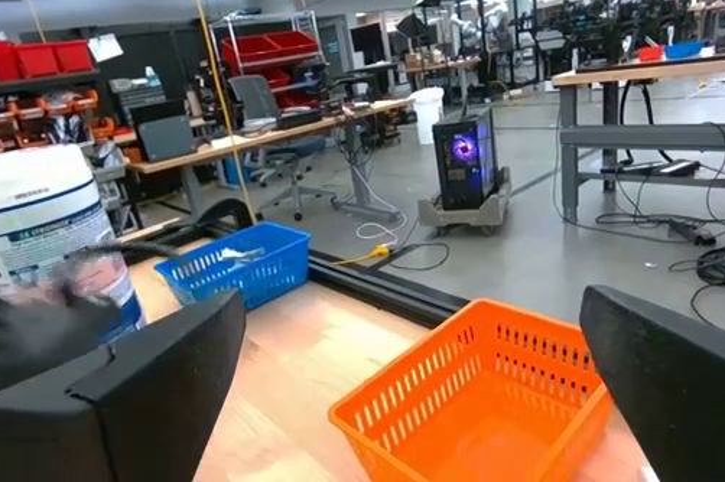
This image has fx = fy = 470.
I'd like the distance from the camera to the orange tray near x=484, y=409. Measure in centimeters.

Roughly 32.0 cm

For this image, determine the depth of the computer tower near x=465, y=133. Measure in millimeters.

Roughly 2372 mm

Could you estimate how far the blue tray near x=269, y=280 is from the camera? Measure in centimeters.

Roughly 52.0 cm

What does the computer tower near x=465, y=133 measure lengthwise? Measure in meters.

Roughly 0.509 m

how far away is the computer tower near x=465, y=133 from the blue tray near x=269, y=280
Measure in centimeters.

Roughly 201.9 cm

